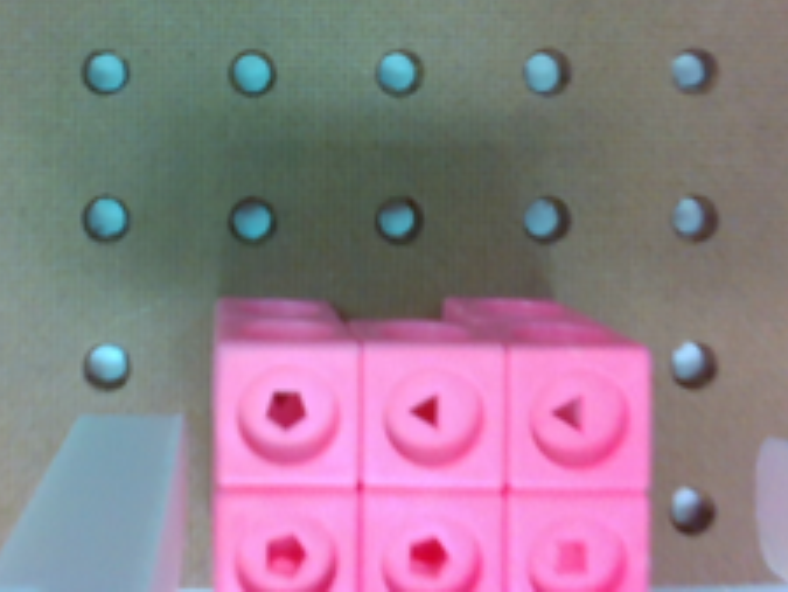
Operator: is the pink block near (432, 380) over 4 cm wide
Robot: no
